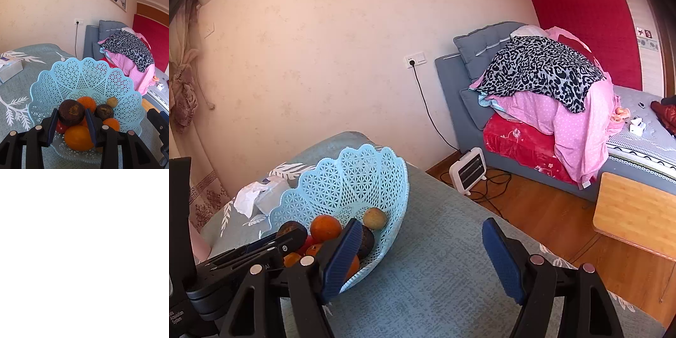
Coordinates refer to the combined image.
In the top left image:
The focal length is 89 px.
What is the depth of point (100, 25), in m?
1.083
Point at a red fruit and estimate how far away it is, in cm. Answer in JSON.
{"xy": [61, 127], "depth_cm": 12.1}
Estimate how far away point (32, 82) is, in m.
0.234
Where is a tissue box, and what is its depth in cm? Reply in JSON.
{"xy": [8, 68], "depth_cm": 21.4}
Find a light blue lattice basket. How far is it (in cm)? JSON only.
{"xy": [87, 79], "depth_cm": 22.3}
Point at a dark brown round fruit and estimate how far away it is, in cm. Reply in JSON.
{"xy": [71, 114], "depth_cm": 11.2}
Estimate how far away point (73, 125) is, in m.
0.113
